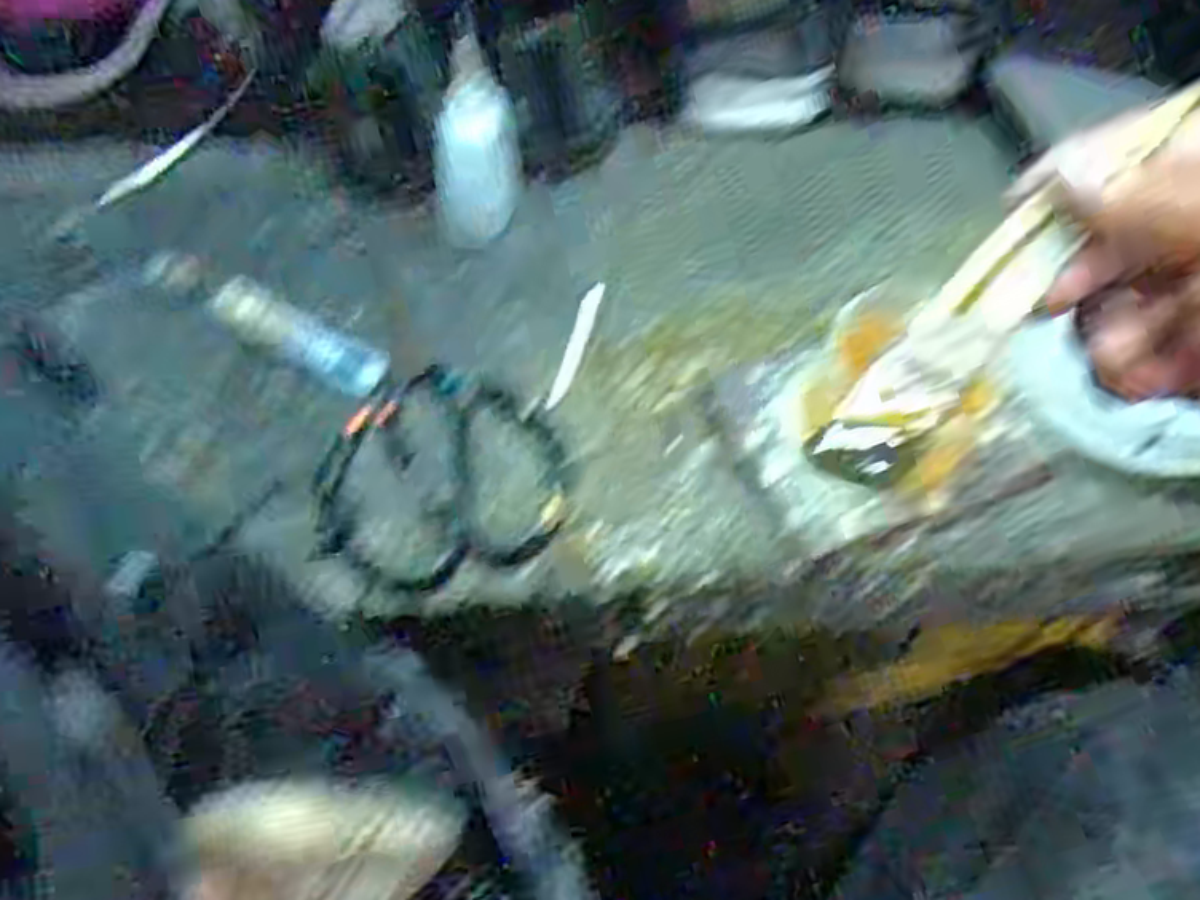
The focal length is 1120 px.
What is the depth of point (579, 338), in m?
0.502
